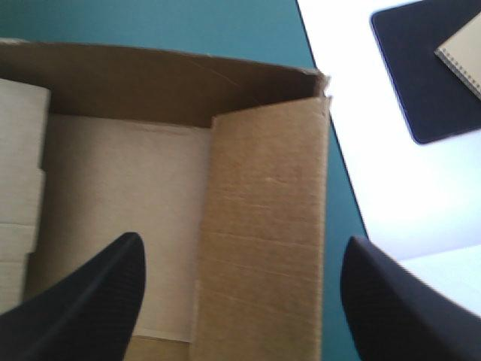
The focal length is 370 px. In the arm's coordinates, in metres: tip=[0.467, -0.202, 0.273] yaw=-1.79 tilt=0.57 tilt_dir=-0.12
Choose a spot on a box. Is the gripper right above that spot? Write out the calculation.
Box: at (196, 153)
Spot straight below the gripper: (255, 246)
Gap right in the picture ≈ -0.050 m
Gap up in the picture ≈ 0.079 m
Picture right, in the arm's axes = (cos(yaw), sin(yaw)) = (cos(-1.79), sin(-1.79)) = (-0.217, -0.976)
Picture up, in the arm's axes = (-sin(yaw), cos(yaw)) = (0.976, -0.217)
Move = gap right × picture right + gap up × picture up = -0.050 × (-0.217, -0.976) + 0.079 × (0.976, -0.217) = (0.088, 0.032) m
Goal = tip + move = (0.467, -0.202) + (0.088, 0.032) = (0.555, -0.170) m
Length of the move = √(0.088² + 0.032²) = 0.094 m
Lined up (within 0.02 m)? 0.094 ≥ 0.02, so no
